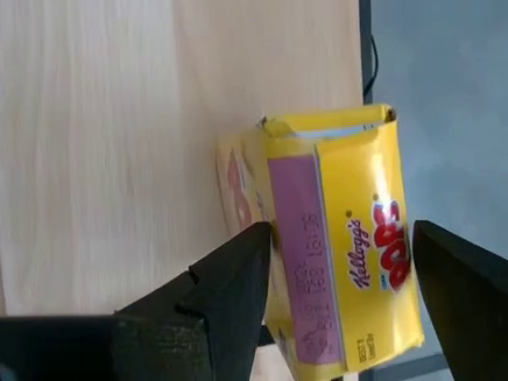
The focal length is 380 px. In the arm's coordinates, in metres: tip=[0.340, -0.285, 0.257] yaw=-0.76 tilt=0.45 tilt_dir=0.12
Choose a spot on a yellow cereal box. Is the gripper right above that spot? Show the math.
Yellow cereal box: at (331, 241)
Going straight down, the gripper lands at: (346, 237)
Gap right in the picture ~ -0.008 m
Gap up in the picture ~ 0.002 m
Picture right, in the arm's axes = (cos(yaw), sin(yaw)) = (cos(-0.76), sin(-0.76)) = (0.725, -0.689)
Picture up, in the arm's axes = (-sin(yaw), cos(yaw)) = (0.689, 0.725)
Move = gap right * picture right + gap up * picture up = -0.008 * (0.725, -0.689) + 0.002 * (0.689, 0.725) = (-0.004, 0.007) m
Goal = tip + move = (0.340, -0.285) + (-0.004, 0.007) = (0.336, -0.278) m
Distance to move = sqrt((-0.004)**2 + 0.007**2) = 0.008 m
Lined up (within 0.02 m)? 0.008 < 0.02, so yes
